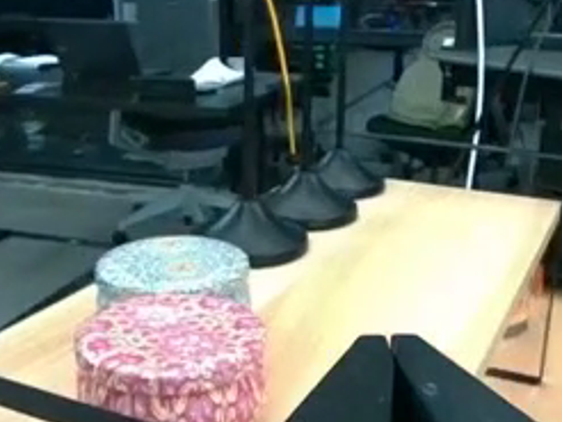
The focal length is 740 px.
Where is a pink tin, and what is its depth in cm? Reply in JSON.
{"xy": [167, 347], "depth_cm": 23.3}
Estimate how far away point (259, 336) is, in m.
0.244
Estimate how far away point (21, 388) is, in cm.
23.4
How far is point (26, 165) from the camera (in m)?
3.805
